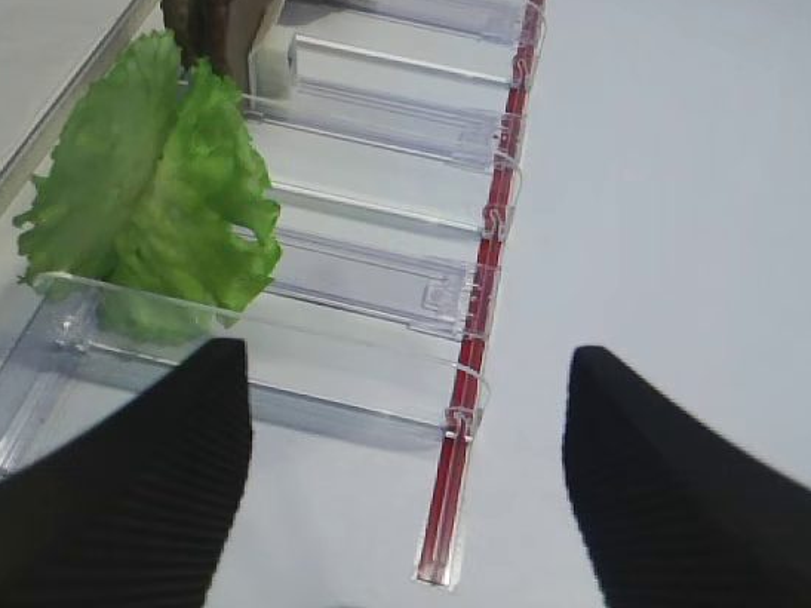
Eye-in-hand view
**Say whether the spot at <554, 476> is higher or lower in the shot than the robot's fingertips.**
Lower

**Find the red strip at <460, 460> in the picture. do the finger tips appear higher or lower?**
Higher

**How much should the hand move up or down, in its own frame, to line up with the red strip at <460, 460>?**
Down by 12.6 cm

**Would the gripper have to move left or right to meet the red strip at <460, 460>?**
Right

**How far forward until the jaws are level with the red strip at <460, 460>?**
13.3 cm

